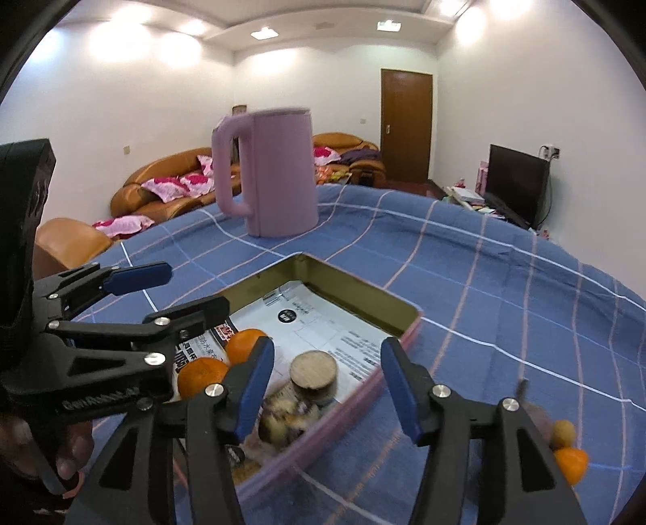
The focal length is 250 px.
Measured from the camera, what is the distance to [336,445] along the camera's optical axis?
140 millimetres

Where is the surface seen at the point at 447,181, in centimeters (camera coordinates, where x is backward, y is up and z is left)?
(-309.4, 140.4, -177.0)

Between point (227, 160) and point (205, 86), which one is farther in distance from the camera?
point (205, 86)

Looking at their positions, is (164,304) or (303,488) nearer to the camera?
(303,488)

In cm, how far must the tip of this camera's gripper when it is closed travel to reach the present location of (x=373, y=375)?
3.7

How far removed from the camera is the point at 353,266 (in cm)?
32.3

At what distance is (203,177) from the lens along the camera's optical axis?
89.67 inches

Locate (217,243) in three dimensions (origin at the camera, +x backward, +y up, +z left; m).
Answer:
(-0.391, 0.058, 0.182)

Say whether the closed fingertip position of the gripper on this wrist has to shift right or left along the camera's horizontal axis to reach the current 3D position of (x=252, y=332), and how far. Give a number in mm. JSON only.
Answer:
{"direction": "left", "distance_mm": 59}

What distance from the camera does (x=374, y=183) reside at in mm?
3094

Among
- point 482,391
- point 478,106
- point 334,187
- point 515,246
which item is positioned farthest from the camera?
point 478,106

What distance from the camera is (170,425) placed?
59mm

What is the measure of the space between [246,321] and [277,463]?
0.524ft

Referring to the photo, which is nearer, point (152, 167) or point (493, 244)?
point (493, 244)

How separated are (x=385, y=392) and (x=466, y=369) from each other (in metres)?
0.078

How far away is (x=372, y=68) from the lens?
9.641ft

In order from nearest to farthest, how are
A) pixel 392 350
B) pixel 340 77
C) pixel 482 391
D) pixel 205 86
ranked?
pixel 392 350 → pixel 482 391 → pixel 205 86 → pixel 340 77

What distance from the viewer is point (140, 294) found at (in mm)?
275

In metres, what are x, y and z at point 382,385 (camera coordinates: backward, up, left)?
(-0.161, -0.076, -0.040)

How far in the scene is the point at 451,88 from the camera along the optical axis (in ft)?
7.754

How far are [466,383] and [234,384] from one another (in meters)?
0.184

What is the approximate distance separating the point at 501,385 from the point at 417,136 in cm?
442.2

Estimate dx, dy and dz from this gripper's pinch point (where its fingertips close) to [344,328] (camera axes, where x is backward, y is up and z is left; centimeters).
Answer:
(-10.3, -1.2, -1.7)

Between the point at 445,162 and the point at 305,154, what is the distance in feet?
12.082

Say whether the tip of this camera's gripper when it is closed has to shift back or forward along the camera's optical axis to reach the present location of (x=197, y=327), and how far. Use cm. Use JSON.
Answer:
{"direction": "back", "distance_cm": 1.9}

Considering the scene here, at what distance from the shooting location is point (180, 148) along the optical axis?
2564 millimetres

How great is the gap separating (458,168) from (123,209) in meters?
3.788
